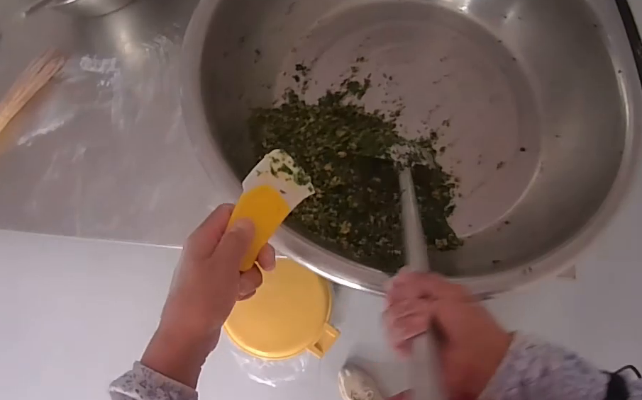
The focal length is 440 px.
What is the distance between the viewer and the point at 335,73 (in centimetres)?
73.1

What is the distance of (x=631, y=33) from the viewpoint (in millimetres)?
1190

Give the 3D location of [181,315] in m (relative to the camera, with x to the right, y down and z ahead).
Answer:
(-0.094, 0.077, 0.274)

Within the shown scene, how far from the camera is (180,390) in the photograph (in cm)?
26.5

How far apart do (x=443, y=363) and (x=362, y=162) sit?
39.1 cm

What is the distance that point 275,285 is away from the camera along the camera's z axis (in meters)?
0.912

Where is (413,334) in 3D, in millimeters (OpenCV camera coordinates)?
(69, 99, 308)

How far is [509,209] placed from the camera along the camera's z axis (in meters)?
0.632

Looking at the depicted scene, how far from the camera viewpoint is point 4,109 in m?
0.728

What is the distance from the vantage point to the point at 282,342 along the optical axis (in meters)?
0.896

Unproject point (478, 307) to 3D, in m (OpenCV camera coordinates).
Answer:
(0.120, 0.079, 0.306)

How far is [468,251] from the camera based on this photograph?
617 millimetres

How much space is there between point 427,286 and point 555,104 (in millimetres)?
465

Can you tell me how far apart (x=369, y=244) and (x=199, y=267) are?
328 mm

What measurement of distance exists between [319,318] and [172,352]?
645 mm

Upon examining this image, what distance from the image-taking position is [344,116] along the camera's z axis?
69.2cm
